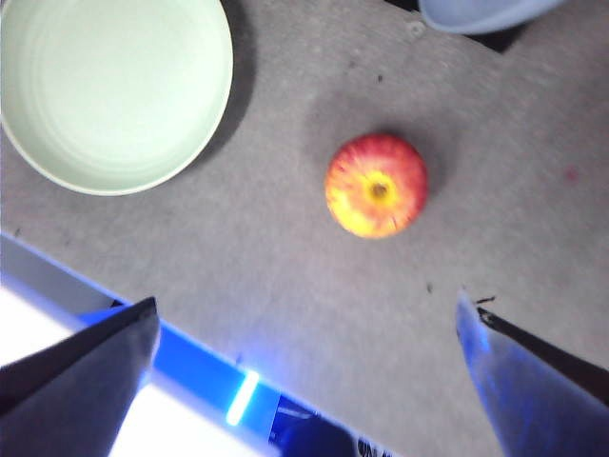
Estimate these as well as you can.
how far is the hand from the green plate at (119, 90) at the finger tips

About 29.7 centimeters

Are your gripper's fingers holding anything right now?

No, they're empty.

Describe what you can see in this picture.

A red and yellow apple sits on a grey surface near a pale green round dish, with part of a bluish object at the top, a glowing blue light at the bottom, and two gripper fingers at the lower edges.

